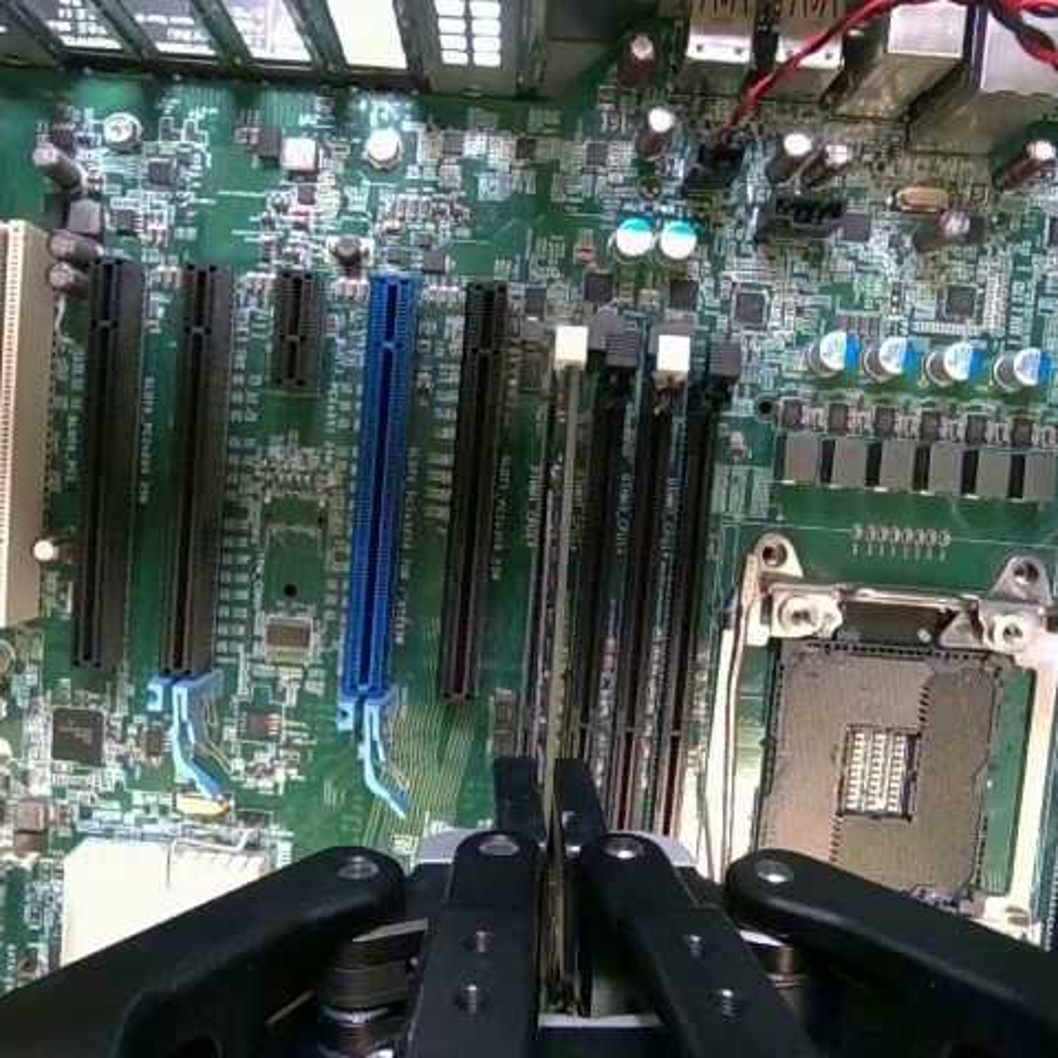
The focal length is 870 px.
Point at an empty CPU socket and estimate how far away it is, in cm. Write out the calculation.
Location: (882, 759)
Edge pixels: (773, 751), (977, 776)
Size in pixels = √((977 − 773)² + (776 − 751)²) = 206 px
True size ≈ 4.7 cm
Depth = focal length × true size ÷ size in pixels = 870 × 4.7 ÷ 206 = 19.8 cm
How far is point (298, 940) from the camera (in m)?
0.09
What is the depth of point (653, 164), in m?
0.19
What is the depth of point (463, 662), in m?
0.19
